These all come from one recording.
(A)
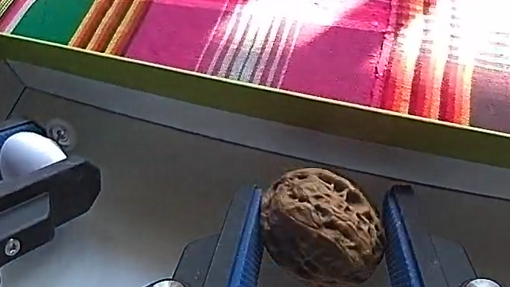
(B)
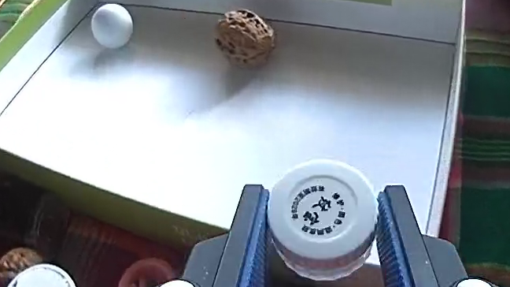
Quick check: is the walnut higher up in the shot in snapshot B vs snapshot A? Yes.
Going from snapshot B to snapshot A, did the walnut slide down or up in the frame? Down.
